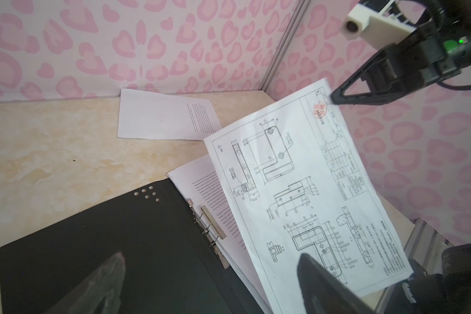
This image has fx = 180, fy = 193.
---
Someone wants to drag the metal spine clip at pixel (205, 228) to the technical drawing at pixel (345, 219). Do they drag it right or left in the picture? right
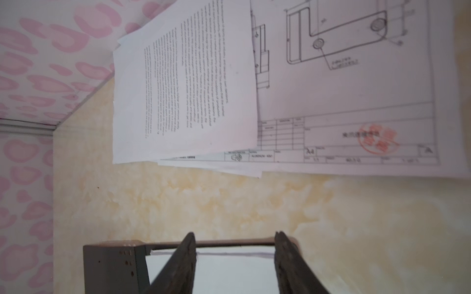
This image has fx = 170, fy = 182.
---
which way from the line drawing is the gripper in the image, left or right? left
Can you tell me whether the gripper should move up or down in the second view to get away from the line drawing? down
